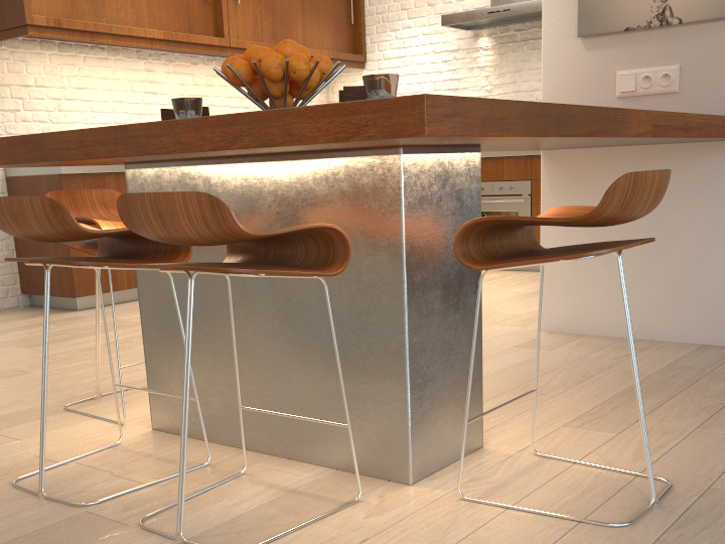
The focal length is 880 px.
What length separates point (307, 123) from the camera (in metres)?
1.75

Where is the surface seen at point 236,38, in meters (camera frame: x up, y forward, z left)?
(1.71, 6.82, 0.94)

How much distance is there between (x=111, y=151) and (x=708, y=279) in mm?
2647

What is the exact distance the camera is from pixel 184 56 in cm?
698

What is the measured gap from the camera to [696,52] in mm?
3717

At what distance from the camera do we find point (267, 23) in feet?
23.2

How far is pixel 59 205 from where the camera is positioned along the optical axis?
210cm

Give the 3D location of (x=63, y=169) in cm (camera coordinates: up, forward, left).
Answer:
(61, 542, 180)

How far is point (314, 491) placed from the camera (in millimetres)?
2198

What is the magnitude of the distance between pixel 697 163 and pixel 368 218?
2100 millimetres

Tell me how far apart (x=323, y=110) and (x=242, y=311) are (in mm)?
920

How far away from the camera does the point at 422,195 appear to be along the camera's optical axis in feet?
7.19

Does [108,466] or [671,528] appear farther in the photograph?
[108,466]

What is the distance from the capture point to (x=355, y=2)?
7.99m

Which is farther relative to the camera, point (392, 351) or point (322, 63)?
point (322, 63)

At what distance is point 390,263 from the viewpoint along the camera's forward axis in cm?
217

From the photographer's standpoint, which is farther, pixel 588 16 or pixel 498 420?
pixel 588 16

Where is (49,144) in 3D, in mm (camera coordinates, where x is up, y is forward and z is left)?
(315, 2269, 786)

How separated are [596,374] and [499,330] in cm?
101

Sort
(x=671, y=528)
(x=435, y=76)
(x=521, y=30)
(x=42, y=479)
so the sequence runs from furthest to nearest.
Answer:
(x=435, y=76)
(x=521, y=30)
(x=42, y=479)
(x=671, y=528)

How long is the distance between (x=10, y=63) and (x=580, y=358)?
4190 millimetres

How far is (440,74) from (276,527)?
20.1 ft

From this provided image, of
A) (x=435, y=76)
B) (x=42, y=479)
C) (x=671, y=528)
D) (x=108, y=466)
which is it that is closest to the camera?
(x=671, y=528)
